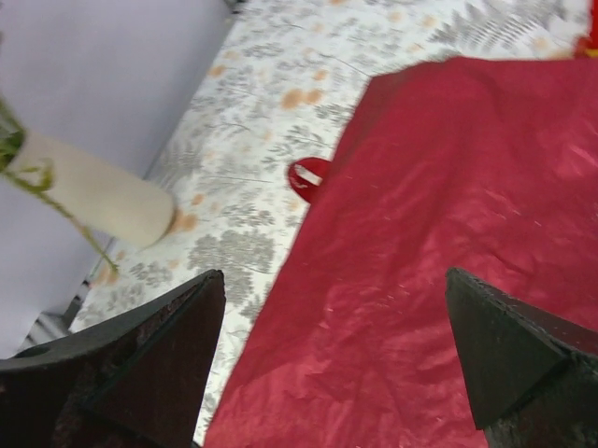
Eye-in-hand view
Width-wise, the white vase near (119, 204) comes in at 9 cm.
